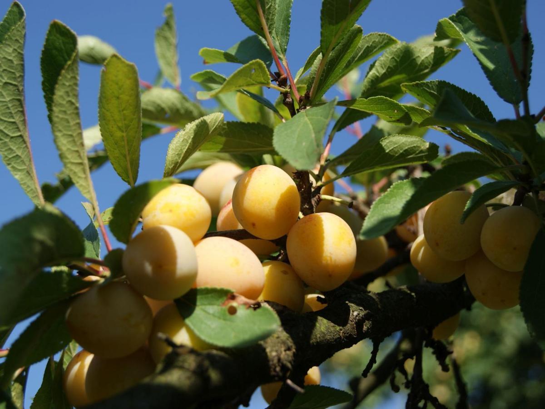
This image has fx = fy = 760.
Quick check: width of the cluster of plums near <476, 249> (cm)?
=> About 5 centimeters.
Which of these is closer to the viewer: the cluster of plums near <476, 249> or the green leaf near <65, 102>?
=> the green leaf
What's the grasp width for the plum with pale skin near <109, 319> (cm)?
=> It measures about 3 centimeters.
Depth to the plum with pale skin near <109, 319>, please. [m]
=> The depth is 0.24 meters.
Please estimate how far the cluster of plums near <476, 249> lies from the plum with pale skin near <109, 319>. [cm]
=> 15 centimeters
